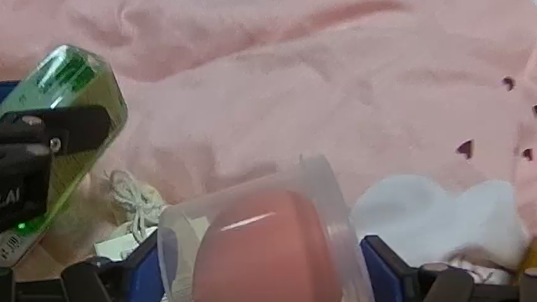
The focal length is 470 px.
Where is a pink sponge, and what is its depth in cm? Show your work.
Position in the image: (263, 273)
Endpoints: (192, 290), (328, 249)
Size in pixels = sqrt((328 - 192)**2 + (290 - 249)**2) = 142 px
Physical size ~ 3.6 cm
Depth = focal length * physical size / size in pixels = 470 * 3.6 / 142 = 11.9 cm
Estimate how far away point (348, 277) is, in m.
0.115
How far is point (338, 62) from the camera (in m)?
0.308
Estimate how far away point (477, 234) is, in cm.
24.3
